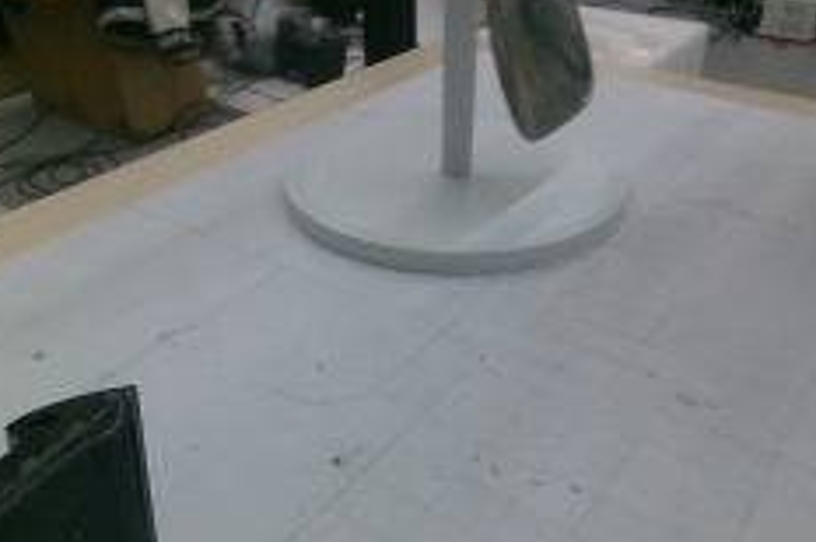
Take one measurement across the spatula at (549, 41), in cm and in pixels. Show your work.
True size ≈ 4.4 cm
Opposite edges: (496, 54), (581, 34)
Size in the image = √((581 - 496)² + (54 - 34)²) = 87 px
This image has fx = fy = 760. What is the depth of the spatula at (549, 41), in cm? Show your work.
Distance = focal length × true size / size in the image = 760 × 4.4 / 87 = 38.4 cm
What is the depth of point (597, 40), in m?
2.26
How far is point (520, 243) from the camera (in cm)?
39.7
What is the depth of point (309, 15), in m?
2.49
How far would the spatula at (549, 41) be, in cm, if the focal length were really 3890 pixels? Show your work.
Distance = focal length × true size / size in the image = 3890 × 4.4 / 87 = 196.7 cm
